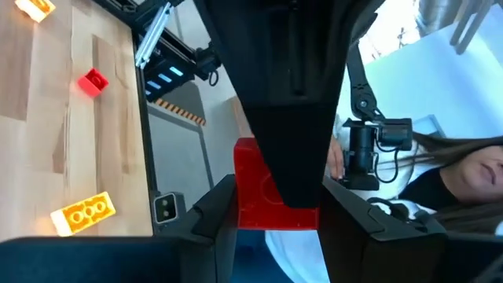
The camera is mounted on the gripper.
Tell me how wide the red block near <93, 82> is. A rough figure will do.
Best guess: 4 centimeters.
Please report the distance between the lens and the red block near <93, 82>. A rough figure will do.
Its depth is about 40 centimeters.
